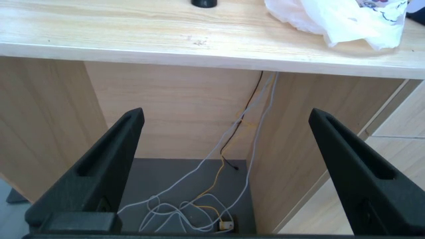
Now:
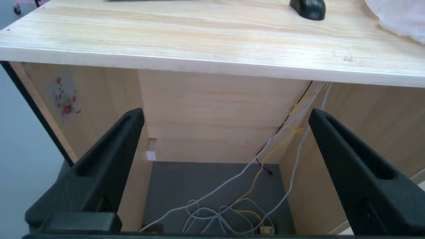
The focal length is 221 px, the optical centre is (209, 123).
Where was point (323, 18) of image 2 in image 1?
[214, 6]
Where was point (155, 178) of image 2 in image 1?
hidden
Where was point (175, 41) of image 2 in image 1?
[37, 28]
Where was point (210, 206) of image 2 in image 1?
[171, 202]
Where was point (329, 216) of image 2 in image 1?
[277, 210]
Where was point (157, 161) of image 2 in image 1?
hidden
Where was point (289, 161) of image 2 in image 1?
[251, 157]
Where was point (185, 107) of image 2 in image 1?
[139, 102]
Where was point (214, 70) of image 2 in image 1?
[68, 56]
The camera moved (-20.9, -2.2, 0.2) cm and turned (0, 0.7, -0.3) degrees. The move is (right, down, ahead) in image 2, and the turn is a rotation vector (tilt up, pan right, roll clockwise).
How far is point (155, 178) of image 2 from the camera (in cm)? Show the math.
Match in image 1: hidden, so can't triangulate
Depth ≈ 113.8 cm
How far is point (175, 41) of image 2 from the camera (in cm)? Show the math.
Match in image 1: (37, 28)
Lens distortion: small
Corrected for the turn = (37, 28) rotated by (0, -0.7, 0.3) degrees = (33, 26)
Shift in x = 33 - 175 = -142 px
Pixels from centre = 33 - 209 = -176 px
Depth = (focal length · move right - pixels from centre · move ahead) / shift = (221 · (-20.9) - (-176) · 0.2) / (-142) = (-4618.9 - (-35.2)) / (-142) = -4583.7 / (-142) = 32.3 cm
